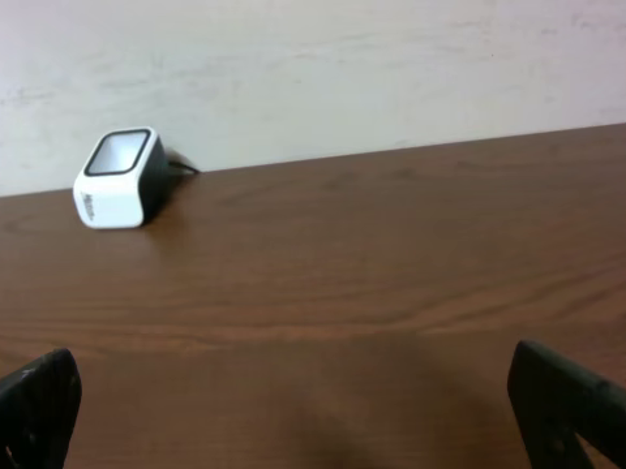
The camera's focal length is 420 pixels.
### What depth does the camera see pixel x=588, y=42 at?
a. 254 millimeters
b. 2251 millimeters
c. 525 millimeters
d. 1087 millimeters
c

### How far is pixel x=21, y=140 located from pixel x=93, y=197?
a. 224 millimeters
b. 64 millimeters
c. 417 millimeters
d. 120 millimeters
a

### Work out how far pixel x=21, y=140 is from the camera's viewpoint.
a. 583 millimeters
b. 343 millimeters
a

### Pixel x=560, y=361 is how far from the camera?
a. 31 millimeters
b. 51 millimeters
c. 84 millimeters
c

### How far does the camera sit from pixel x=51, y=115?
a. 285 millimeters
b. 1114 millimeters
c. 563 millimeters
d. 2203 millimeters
c

